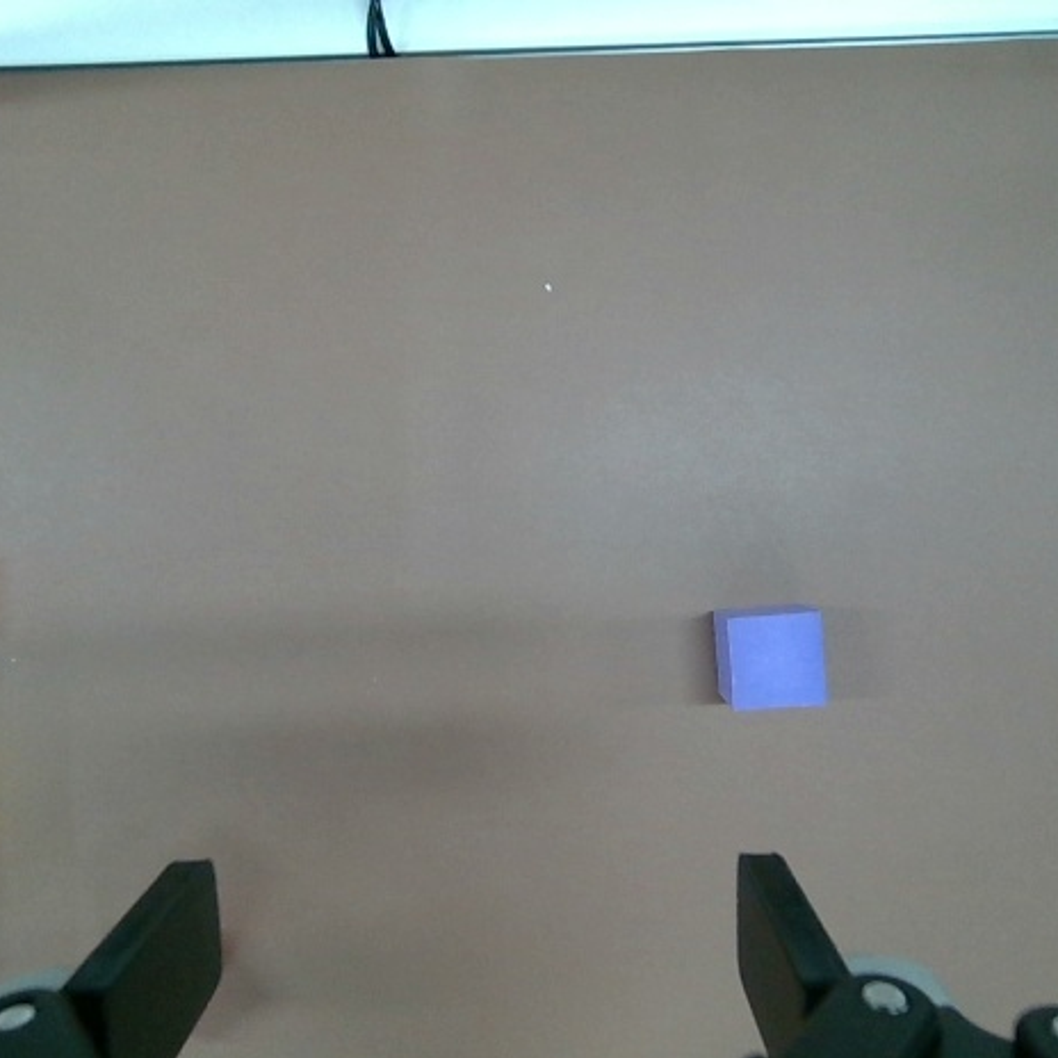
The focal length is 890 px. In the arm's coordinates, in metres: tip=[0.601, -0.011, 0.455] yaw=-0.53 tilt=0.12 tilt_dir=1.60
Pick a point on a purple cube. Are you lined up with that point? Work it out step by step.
Purple cube: pixel (771, 648)
Where the gripper would land: (557, 625)
Offset right in the image ≈ 0.137 m
Offset up in the image ≈ -0.009 m
Image right, in the arm's axes = (cos(yaw), sin(yaw)) = (cos(-0.53), sin(-0.53)) = (0.863, -0.506)
Image up, in the arm's axes = (-sin(yaw), cos(yaw)) = (0.506, 0.863)
Move = offset right × image right + offset up × image up = 0.137 × (0.863, -0.506) + (-0.009) × (0.506, 0.863) = (0.114, -0.077) m
New position = tip + move = (0.601, -0.011) + (0.114, -0.077) = (0.715, -0.088) m
Length of the move = √(0.114² + (-0.077)²) = 0.138 m
Lined up (within 0.02 m)? 0.138 ≥ 0.02, so no
